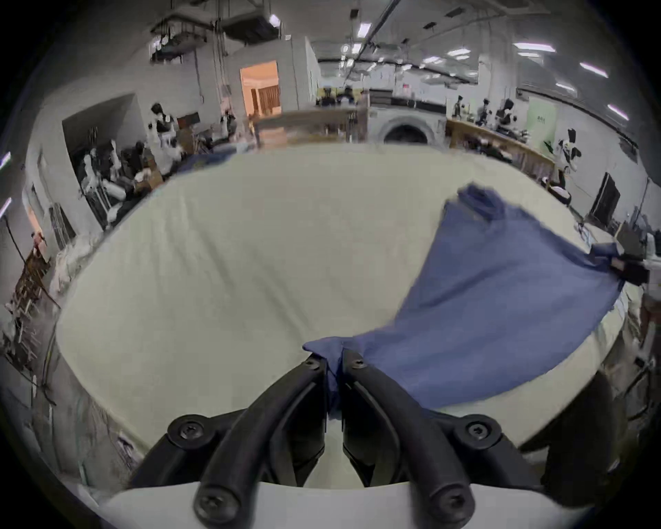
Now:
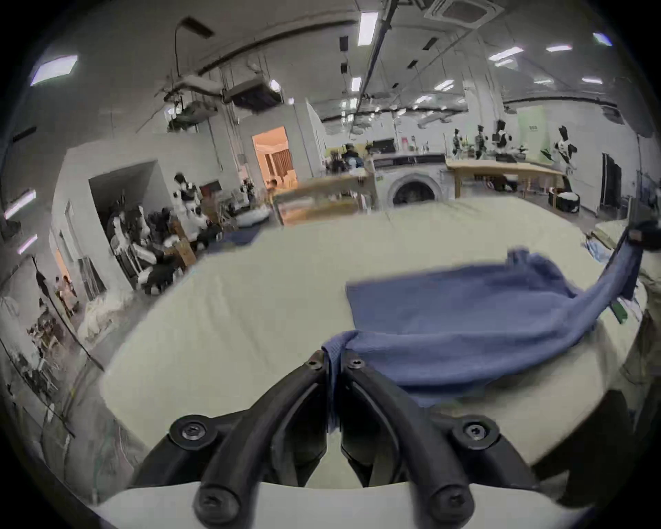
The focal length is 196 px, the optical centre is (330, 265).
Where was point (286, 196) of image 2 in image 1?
[268, 121]
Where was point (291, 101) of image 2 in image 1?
[289, 37]
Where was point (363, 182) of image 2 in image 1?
[354, 121]
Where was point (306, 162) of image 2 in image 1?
[295, 99]
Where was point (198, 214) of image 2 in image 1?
[173, 145]
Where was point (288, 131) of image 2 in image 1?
[280, 66]
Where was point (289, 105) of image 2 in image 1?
[285, 41]
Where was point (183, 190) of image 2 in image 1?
[159, 121]
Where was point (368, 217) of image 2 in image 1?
[357, 148]
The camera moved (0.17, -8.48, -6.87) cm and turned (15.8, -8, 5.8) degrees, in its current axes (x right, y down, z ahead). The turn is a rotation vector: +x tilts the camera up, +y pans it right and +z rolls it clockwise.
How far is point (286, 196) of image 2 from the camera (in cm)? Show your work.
Match in image 1: (268, 121)
Lens distortion: too large to triangulate
Estimated depth ≈ 150.1 cm
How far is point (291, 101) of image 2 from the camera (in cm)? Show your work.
Match in image 1: (289, 37)
Lens distortion: too large to triangulate
Estimated depth ≈ 458.3 cm
